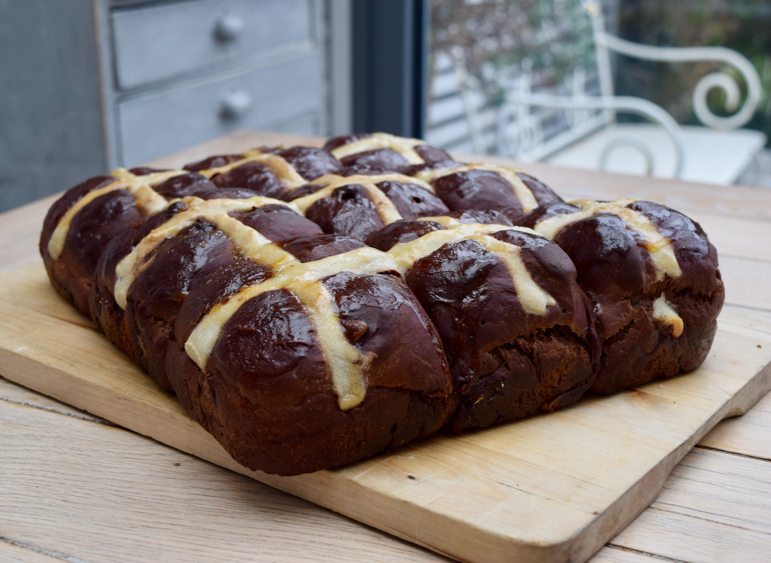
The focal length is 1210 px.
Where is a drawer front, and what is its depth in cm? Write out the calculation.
Pixel: (223, 110)
Edge pixels: (120, 132), (322, 86)
Size in pixels = √((322 − 120)² + (132 − 86)²) = 207 px
Actual size ≈ 35.0 cm
Depth = focal length × actual size ÷ size in pixels = 1210 × 35.0 ÷ 207 = 204.6 cm
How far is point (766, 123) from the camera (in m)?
2.037
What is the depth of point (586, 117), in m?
2.175
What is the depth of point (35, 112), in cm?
183.2
